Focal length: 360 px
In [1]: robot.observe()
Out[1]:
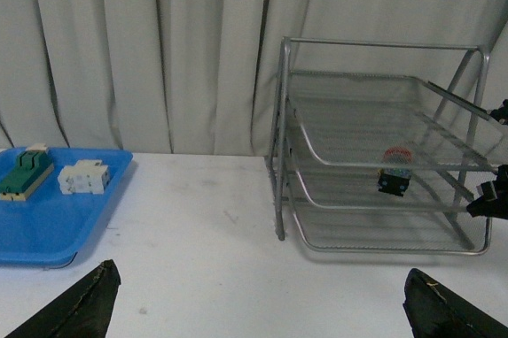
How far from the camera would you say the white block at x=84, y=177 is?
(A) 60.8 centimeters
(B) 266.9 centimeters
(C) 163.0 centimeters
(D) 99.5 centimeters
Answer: (A) 60.8 centimeters
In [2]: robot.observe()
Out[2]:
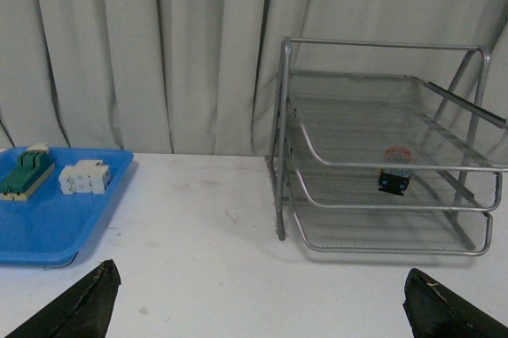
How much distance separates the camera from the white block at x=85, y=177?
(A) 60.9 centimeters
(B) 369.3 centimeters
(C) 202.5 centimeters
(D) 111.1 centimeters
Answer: (A) 60.9 centimeters
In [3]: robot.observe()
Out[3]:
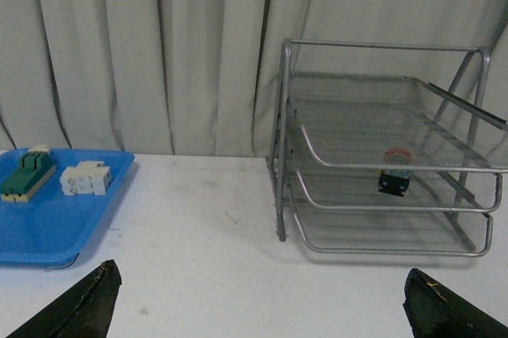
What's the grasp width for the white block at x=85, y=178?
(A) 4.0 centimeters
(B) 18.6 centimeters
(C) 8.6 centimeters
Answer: (C) 8.6 centimeters
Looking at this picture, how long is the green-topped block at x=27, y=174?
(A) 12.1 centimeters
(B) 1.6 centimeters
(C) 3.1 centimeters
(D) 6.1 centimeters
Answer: (A) 12.1 centimeters
